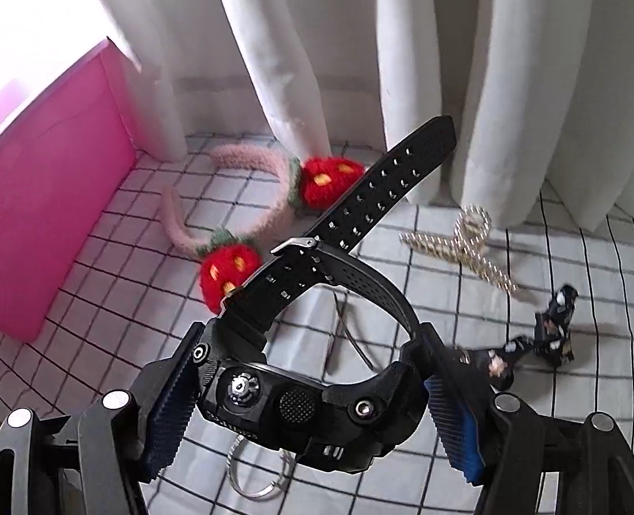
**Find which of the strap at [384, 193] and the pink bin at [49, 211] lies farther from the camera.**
pink bin

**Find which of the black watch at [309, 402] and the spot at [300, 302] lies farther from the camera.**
spot at [300, 302]

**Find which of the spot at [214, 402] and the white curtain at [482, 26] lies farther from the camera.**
white curtain at [482, 26]

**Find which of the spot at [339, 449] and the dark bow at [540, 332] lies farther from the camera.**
dark bow at [540, 332]

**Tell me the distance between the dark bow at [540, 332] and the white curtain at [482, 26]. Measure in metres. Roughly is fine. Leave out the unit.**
0.24

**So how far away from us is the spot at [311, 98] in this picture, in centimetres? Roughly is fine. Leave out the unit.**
32

